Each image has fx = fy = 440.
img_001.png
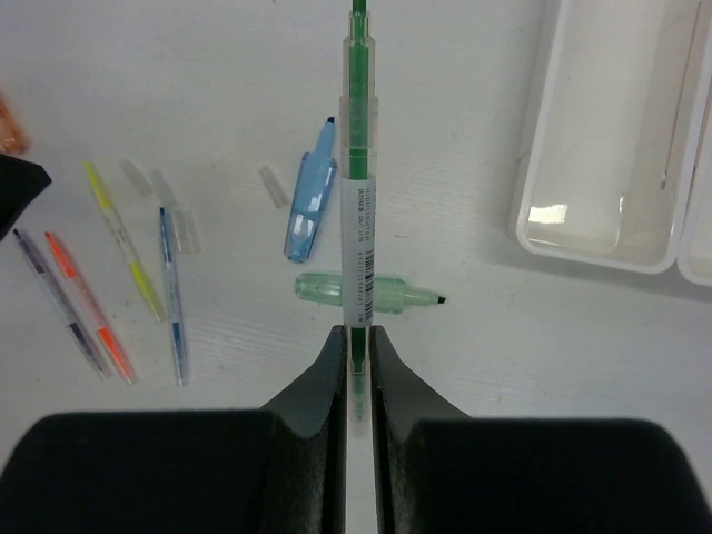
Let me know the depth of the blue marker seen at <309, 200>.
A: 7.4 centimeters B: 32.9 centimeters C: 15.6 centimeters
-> B: 32.9 centimeters
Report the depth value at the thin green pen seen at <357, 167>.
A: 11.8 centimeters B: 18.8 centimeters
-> A: 11.8 centimeters
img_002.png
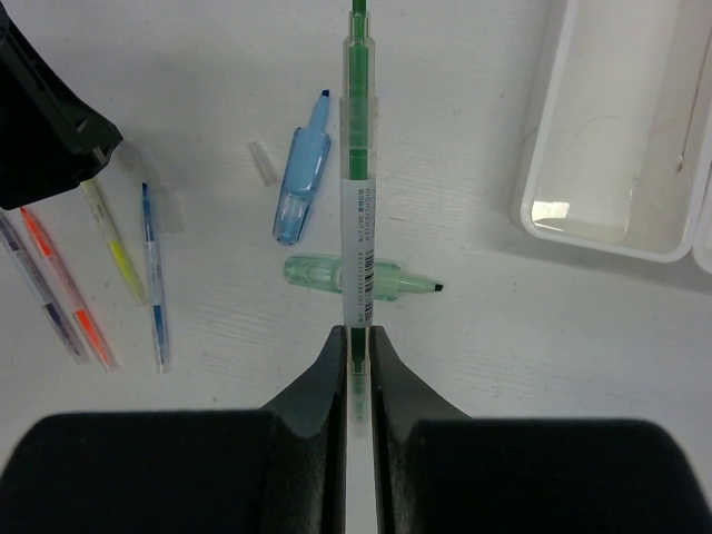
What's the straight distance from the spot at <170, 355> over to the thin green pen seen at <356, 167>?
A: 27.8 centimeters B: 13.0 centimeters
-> A: 27.8 centimeters
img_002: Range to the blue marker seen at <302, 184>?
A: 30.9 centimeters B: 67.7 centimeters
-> A: 30.9 centimeters
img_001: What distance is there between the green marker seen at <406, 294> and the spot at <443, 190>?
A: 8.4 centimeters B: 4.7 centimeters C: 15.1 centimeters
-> A: 8.4 centimeters
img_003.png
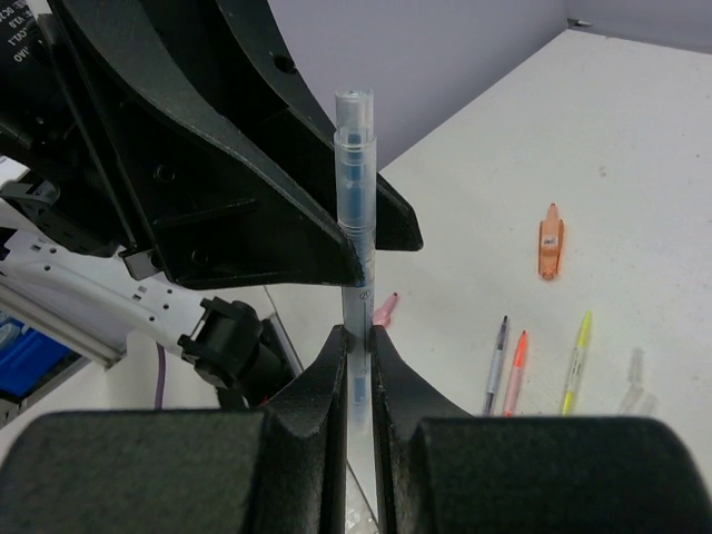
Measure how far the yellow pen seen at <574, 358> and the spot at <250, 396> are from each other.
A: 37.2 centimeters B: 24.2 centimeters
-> A: 37.2 centimeters
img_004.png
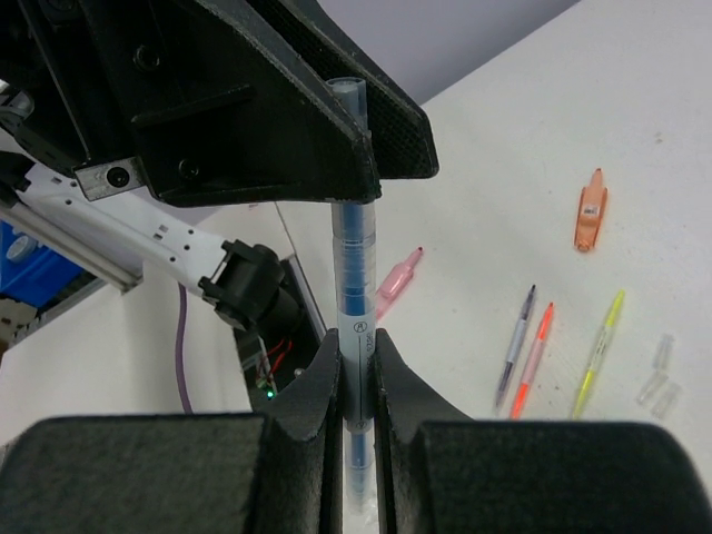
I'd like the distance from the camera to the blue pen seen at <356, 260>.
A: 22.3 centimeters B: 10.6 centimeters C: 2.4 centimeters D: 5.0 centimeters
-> B: 10.6 centimeters
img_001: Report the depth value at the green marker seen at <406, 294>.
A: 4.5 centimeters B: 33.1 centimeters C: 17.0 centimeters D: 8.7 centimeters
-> B: 33.1 centimeters
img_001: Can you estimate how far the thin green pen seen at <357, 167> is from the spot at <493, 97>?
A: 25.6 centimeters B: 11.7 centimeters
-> A: 25.6 centimeters
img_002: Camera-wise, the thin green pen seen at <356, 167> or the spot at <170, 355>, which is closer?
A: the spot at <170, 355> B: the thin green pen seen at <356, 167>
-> B: the thin green pen seen at <356, 167>
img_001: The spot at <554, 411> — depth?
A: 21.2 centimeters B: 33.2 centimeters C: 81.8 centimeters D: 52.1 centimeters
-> B: 33.2 centimeters
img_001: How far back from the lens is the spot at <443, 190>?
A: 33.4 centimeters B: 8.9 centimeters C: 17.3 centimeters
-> A: 33.4 centimeters
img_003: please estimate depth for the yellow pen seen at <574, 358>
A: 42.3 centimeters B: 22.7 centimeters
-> A: 42.3 centimeters
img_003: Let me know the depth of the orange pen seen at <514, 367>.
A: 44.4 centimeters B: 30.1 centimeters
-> A: 44.4 centimeters
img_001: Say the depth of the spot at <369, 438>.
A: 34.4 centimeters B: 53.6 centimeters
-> A: 34.4 centimeters
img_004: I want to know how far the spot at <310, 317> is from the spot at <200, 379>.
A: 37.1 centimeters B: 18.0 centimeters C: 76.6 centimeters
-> B: 18.0 centimeters
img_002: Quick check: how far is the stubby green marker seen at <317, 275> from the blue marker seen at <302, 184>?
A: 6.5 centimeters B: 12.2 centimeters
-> A: 6.5 centimeters
